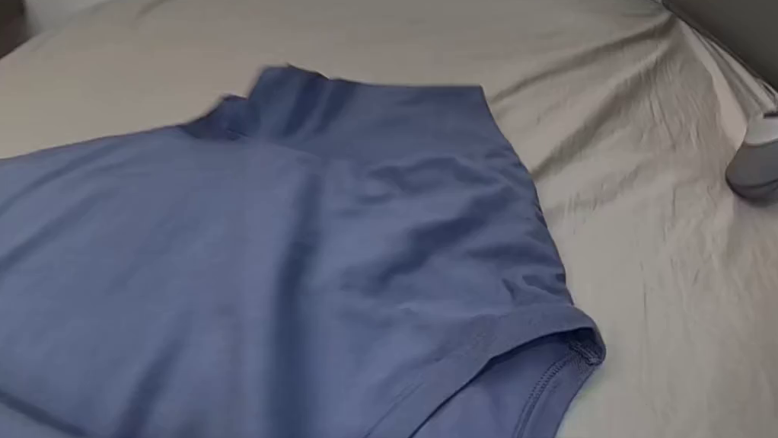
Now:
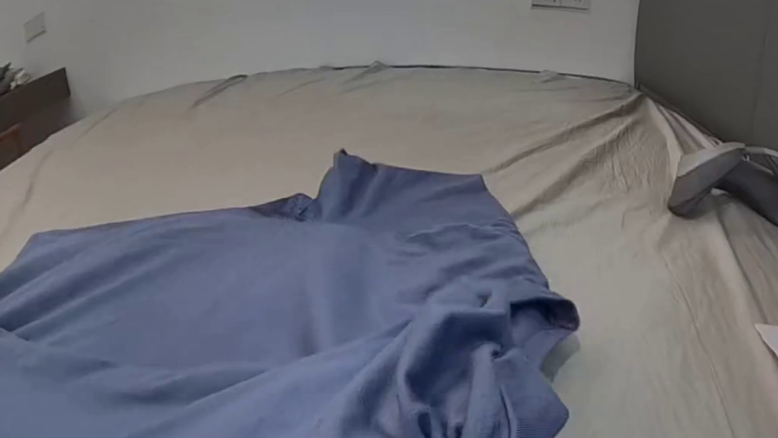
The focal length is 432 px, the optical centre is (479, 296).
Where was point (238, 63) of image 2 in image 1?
out of view
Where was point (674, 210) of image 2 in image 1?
[738, 191]
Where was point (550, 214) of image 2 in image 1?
[574, 181]
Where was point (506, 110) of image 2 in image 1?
[512, 18]
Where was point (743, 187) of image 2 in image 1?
out of view
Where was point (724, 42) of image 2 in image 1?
out of view
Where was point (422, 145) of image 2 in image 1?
[397, 59]
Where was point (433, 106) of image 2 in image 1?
[420, 7]
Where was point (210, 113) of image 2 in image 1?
[157, 21]
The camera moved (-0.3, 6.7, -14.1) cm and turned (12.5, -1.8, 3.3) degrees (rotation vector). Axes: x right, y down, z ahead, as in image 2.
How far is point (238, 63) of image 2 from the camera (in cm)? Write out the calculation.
Match in image 1: out of view, so can't triangulate
Depth ≈ 119.0 cm
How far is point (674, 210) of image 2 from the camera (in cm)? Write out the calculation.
Match in image 1: (738, 191)
Lens distortion: too large to triangulate
Depth ≈ 45.1 cm
